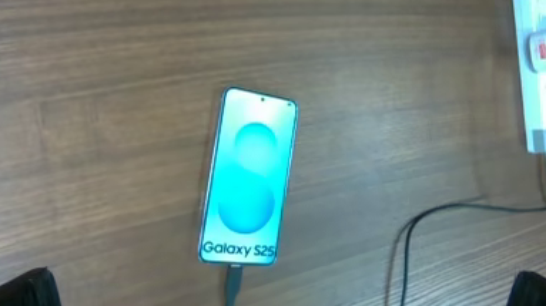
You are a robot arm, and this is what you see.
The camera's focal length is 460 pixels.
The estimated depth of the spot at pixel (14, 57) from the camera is 32.2 cm.
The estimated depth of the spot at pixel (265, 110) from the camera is 39.7 cm.
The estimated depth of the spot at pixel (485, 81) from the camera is 52.6 cm.
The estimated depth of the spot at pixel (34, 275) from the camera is 9.1 cm.
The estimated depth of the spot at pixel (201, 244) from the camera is 37.9 cm.
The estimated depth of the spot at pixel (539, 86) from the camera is 53.7 cm.
